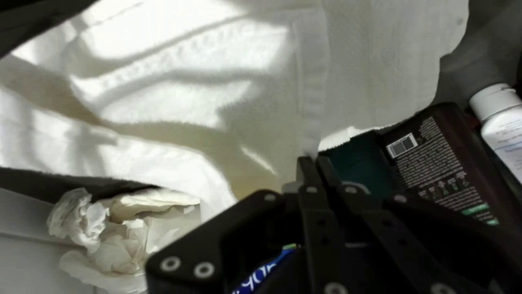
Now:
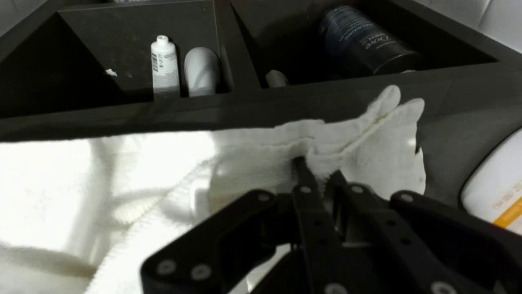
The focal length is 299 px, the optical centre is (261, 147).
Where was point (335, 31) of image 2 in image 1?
out of view
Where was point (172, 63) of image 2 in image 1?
out of view
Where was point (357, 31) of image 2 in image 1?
out of view
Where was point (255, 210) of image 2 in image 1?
on the gripper
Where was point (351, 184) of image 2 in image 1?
on the gripper
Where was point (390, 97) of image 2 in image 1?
out of view
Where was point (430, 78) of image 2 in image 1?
out of view
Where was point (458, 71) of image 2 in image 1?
out of view
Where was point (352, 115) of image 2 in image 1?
out of view
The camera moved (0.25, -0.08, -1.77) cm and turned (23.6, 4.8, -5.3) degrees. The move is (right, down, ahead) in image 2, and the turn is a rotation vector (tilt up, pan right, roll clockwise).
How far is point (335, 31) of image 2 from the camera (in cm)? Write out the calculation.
Same point in image 1: out of view, so can't triangulate
Depth by eye: about 37.1 cm
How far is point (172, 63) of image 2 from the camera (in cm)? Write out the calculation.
Same point in image 1: out of view, so can't triangulate
Depth by eye: about 40.0 cm
